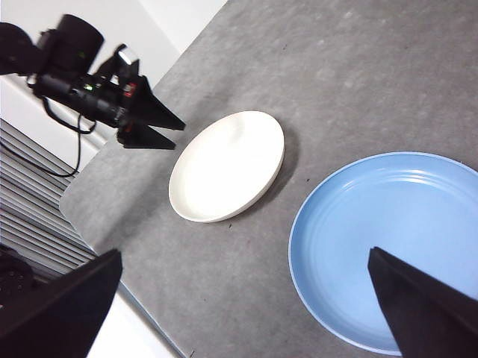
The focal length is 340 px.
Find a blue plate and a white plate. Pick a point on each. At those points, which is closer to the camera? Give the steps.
Blue plate: at (388, 238), depth ≈ 33.3 cm
White plate: at (228, 164), depth ≈ 52.4 cm
Comparison: 33.3 < 52.4
Closer to the camera: blue plate
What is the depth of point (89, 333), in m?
0.103
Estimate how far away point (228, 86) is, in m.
0.657
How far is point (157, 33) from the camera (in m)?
1.359
